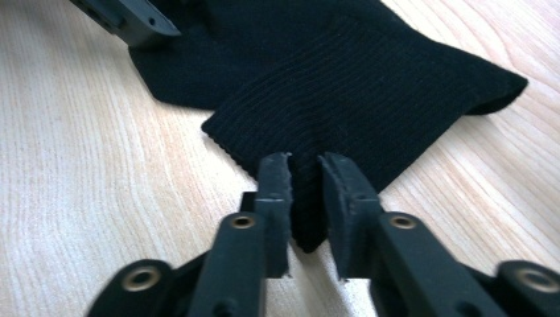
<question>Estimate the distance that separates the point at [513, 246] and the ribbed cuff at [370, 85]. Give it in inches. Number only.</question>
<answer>3.3</answer>
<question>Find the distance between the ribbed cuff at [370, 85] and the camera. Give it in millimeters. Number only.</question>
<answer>114</answer>
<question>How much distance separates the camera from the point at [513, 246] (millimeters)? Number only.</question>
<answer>111</answer>
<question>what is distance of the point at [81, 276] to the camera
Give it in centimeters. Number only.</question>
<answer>9.7</answer>
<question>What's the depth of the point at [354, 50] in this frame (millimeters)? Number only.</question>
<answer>124</answer>
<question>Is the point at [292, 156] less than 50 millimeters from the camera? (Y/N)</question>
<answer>N</answer>
